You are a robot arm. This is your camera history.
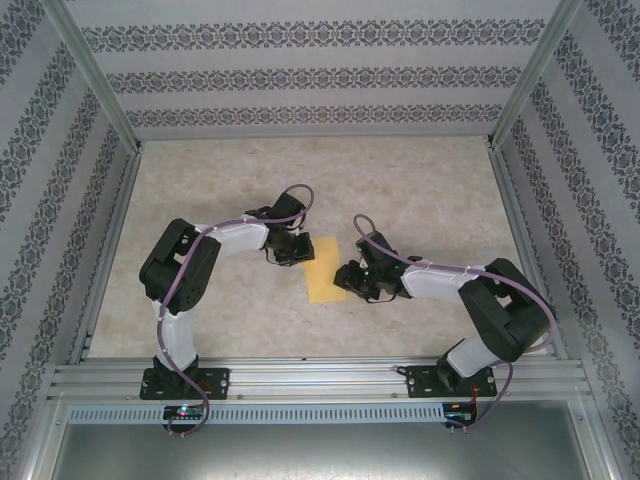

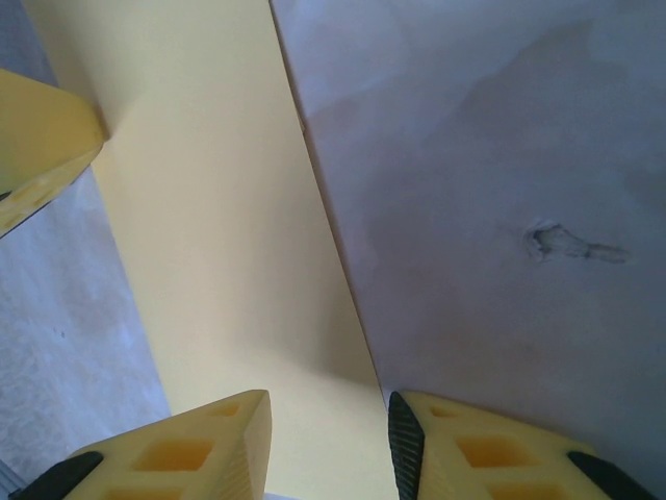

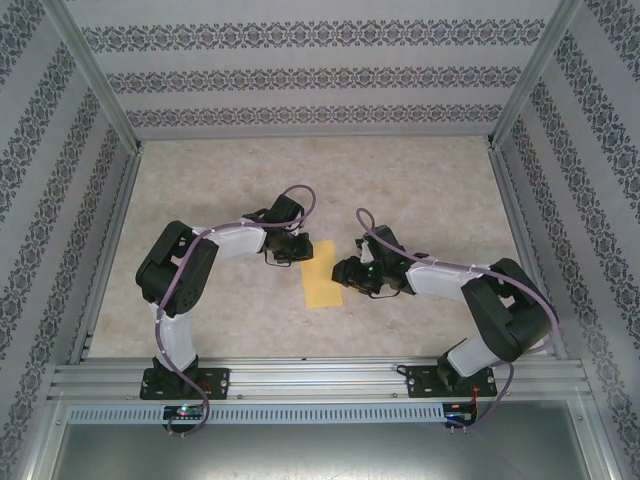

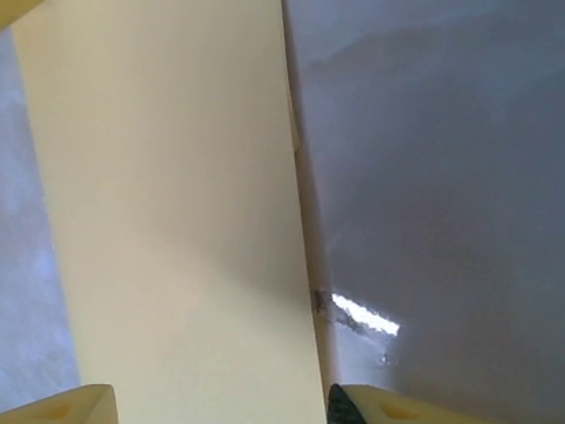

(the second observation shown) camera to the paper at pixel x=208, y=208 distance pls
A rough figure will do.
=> The z-distance from the camera to the paper at pixel x=208, y=208 is 111mm.
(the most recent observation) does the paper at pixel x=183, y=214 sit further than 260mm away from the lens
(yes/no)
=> No.
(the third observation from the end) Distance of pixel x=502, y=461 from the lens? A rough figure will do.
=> The camera sees pixel x=502, y=461 at a depth of 71mm.
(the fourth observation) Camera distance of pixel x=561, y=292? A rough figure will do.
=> The depth at pixel x=561, y=292 is 80mm.
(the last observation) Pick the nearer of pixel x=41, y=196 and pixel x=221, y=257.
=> Comparing how far pixel x=41, y=196 and pixel x=221, y=257 are from the camera, the nearer is pixel x=221, y=257.
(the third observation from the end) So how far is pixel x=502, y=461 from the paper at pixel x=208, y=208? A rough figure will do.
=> The distance from pixel x=502, y=461 to the paper at pixel x=208, y=208 is 89mm.
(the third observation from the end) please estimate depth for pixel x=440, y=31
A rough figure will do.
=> Relative to the camera, pixel x=440, y=31 sits at a depth of 65mm.
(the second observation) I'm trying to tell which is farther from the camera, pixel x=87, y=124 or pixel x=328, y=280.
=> Depth comparison of pixel x=87, y=124 and pixel x=328, y=280: the farther is pixel x=87, y=124.
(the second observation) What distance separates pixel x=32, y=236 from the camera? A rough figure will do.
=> The depth of pixel x=32, y=236 is 196mm.
